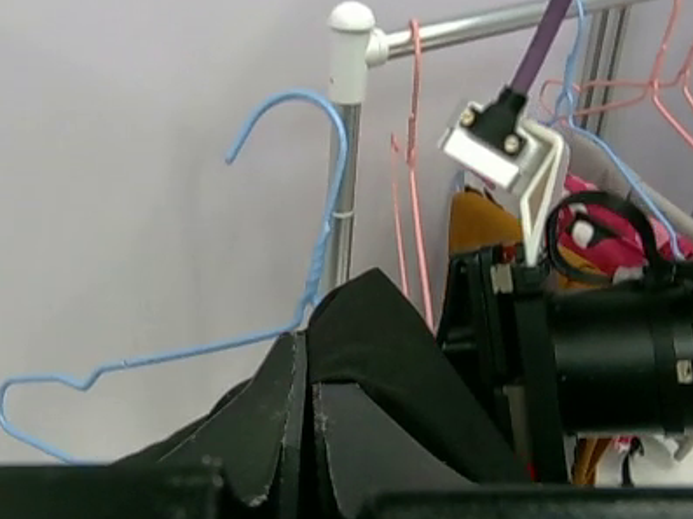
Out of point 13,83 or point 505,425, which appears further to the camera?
point 13,83

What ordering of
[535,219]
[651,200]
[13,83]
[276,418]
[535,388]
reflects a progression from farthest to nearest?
1. [651,200]
2. [13,83]
3. [535,219]
4. [535,388]
5. [276,418]

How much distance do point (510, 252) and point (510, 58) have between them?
2.056 feet

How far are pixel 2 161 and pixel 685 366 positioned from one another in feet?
1.687

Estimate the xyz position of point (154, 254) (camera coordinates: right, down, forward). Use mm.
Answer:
(-191, -5, 665)

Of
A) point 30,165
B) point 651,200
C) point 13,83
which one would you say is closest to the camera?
point 13,83

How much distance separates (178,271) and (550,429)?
20.40 inches

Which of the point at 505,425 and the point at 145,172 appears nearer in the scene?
the point at 505,425

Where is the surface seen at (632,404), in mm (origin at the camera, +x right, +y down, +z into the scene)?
(97, 49, 237)

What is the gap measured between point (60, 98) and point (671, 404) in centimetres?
49.7

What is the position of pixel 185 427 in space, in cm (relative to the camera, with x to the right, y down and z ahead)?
(-18.9, 19.6, 78.8)

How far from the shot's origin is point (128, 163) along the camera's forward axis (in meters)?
0.608

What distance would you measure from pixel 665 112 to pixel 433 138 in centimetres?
29.7

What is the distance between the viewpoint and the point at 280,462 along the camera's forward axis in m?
0.081

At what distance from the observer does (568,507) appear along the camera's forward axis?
1.33 inches

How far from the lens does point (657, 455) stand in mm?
792

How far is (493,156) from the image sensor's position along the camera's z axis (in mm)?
260

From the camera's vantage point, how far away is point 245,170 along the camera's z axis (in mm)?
684

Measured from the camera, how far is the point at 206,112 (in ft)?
2.067

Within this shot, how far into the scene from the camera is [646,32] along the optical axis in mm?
861

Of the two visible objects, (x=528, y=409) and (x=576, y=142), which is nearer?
(x=528, y=409)

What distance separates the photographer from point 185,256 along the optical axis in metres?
0.689

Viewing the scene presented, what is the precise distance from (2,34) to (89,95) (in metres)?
0.082
